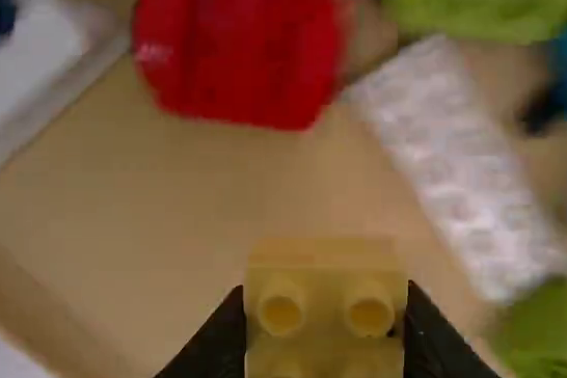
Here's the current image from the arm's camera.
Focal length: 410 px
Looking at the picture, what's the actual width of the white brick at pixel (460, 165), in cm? The white brick at pixel (460, 165) is roughly 4.2 cm across.
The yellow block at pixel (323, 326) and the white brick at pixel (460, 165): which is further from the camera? Of the yellow block at pixel (323, 326) and the white brick at pixel (460, 165), the camera is farther from the white brick.
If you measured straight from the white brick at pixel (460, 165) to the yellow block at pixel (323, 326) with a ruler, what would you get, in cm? The segment joining the white brick at pixel (460, 165) and the yellow block at pixel (323, 326) has a length of 9.3 cm.
